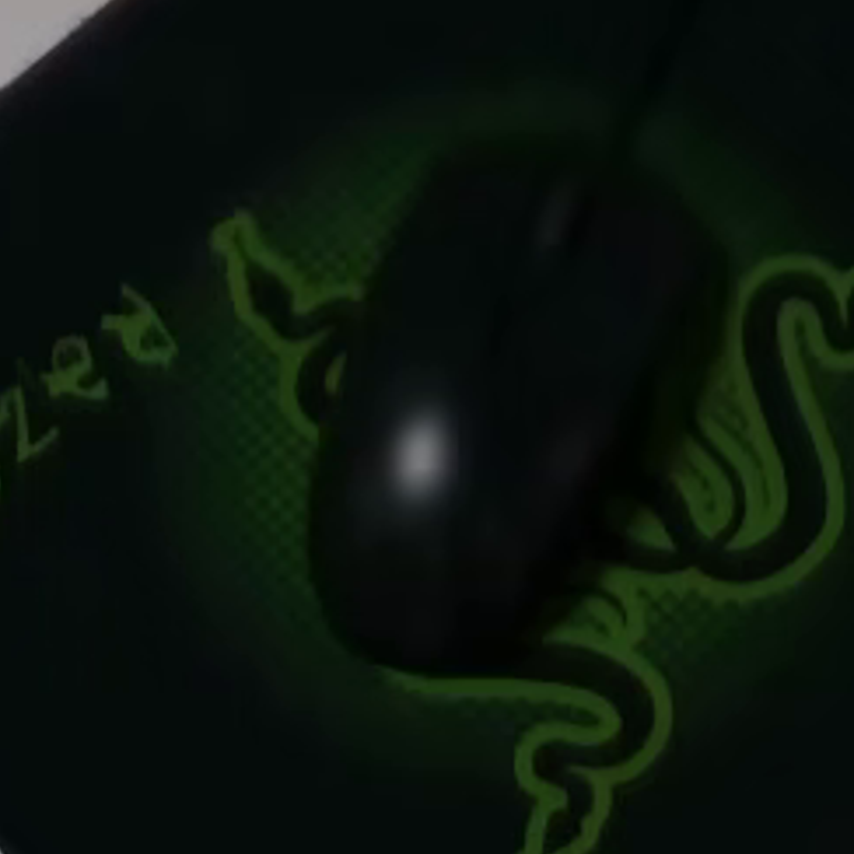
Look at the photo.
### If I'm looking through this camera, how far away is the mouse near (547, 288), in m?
0.400 m.

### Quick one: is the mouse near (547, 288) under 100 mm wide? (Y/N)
Y.

